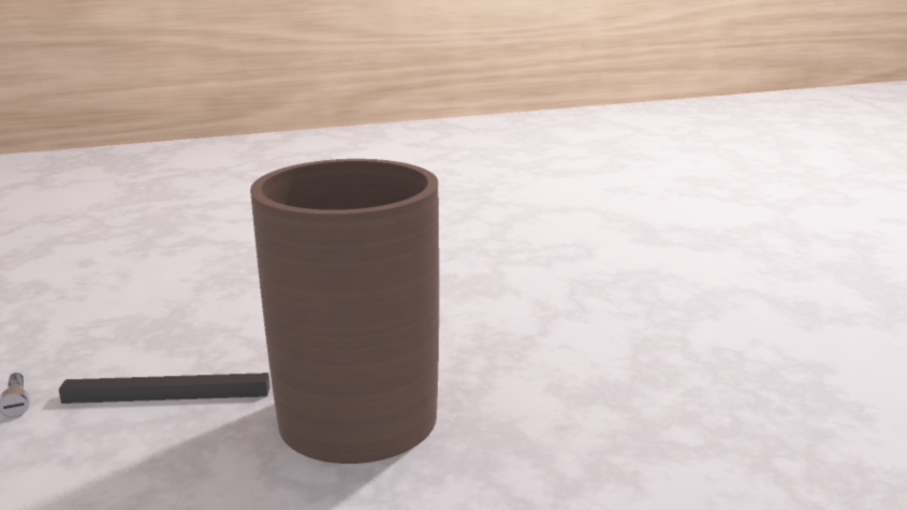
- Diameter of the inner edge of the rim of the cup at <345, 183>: 6.1 cm
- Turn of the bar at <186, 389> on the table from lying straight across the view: 3°
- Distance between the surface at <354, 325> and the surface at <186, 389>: 10.7 cm
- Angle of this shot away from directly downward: 68°
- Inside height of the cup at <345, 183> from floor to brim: 9.8 cm
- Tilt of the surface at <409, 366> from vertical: 1°
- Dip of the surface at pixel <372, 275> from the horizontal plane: 90°
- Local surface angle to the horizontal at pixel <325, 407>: 88°
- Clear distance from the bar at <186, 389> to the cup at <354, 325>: 1.1 cm
